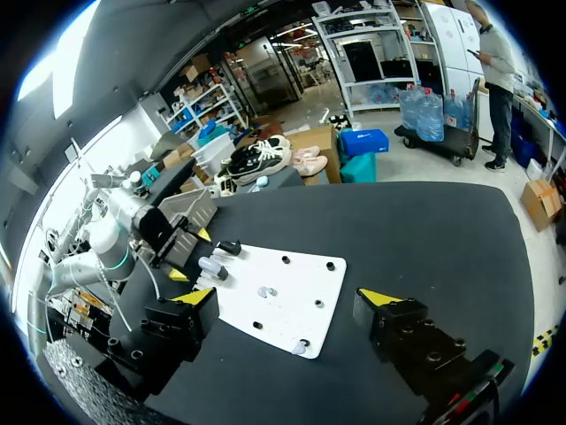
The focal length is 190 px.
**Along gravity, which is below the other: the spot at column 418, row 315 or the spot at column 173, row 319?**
the spot at column 418, row 315

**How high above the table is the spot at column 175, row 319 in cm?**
around 21.7 cm

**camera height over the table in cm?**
around 26.5 cm

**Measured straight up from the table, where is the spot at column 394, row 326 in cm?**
around 18.6 cm

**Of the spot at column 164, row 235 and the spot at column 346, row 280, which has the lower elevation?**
the spot at column 346, row 280

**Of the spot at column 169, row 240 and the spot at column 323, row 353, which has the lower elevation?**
the spot at column 323, row 353

